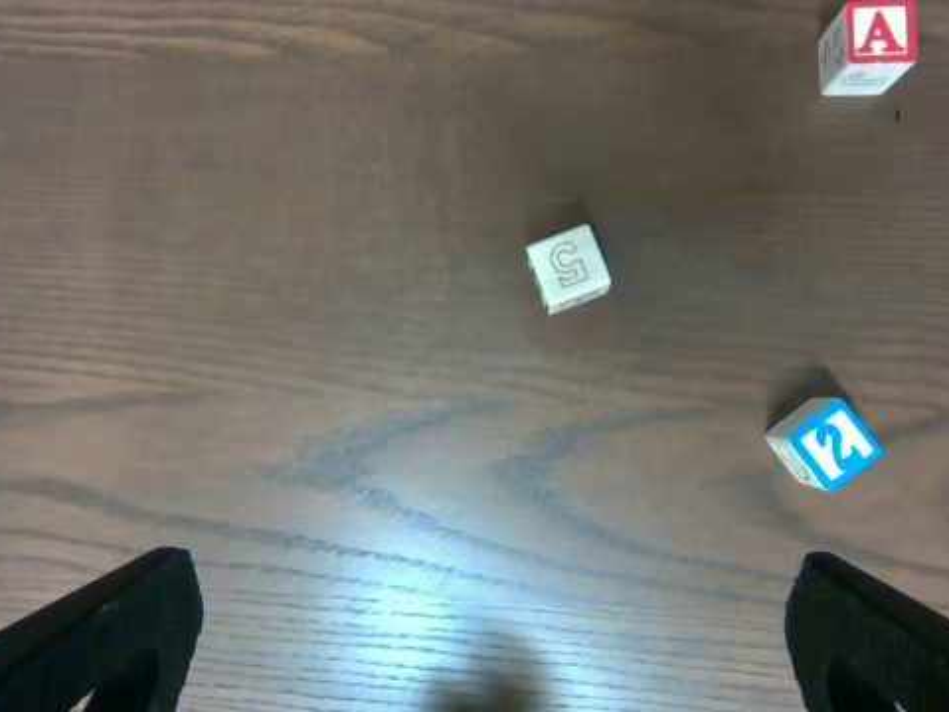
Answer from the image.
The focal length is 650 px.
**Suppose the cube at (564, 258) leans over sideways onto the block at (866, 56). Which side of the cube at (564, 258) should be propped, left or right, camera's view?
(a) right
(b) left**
a

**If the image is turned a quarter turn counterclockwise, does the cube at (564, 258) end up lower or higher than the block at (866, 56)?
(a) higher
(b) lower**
b

